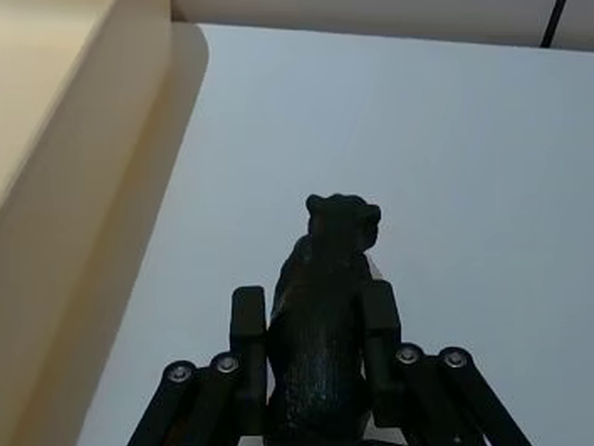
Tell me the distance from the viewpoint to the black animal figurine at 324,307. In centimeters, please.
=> around 16.2 centimeters
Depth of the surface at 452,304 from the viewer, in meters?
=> around 0.225 meters
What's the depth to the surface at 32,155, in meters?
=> around 0.153 meters
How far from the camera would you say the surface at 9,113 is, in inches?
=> around 10.6 inches
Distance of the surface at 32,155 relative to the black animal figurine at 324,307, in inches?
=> around 3.1 inches
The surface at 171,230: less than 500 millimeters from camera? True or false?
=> true
